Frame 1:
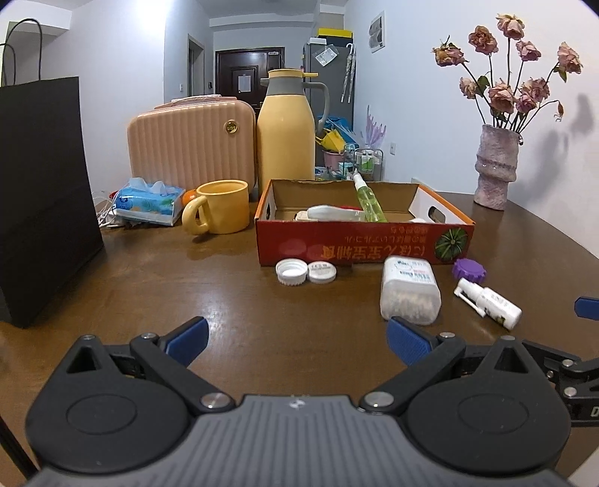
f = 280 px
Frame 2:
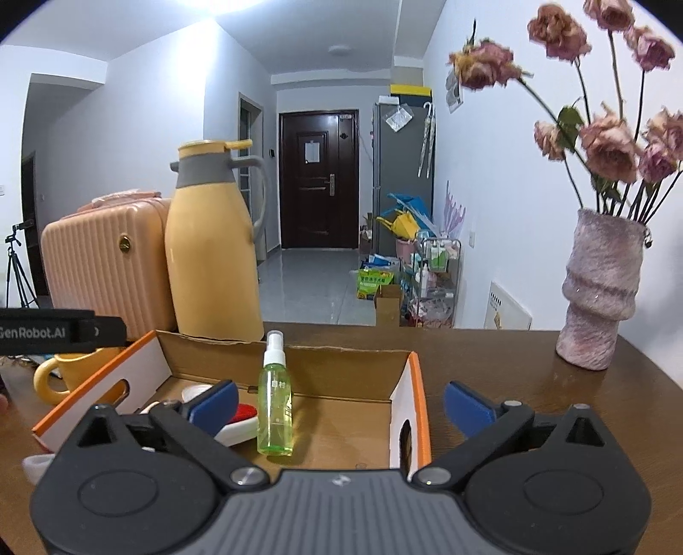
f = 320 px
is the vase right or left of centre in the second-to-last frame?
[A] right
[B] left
[A] right
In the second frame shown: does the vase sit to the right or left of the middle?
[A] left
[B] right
[B] right
